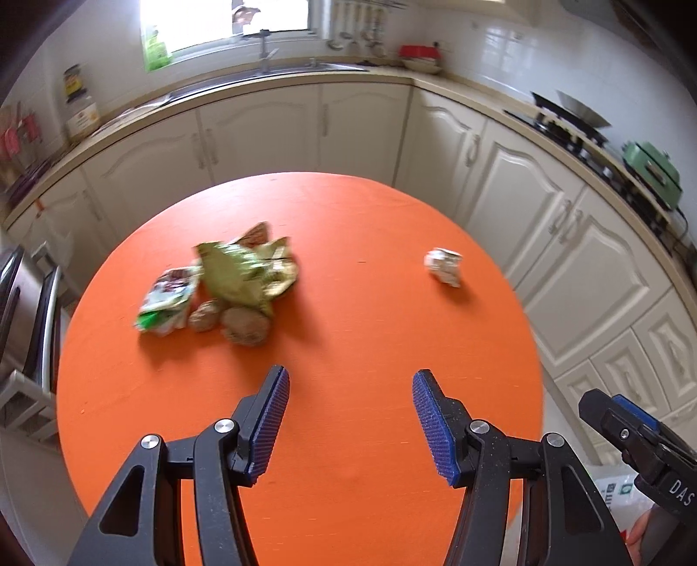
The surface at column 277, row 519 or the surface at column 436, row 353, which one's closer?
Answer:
the surface at column 277, row 519
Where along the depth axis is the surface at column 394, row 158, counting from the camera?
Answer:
1.155m
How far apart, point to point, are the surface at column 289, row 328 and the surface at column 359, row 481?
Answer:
0.151m
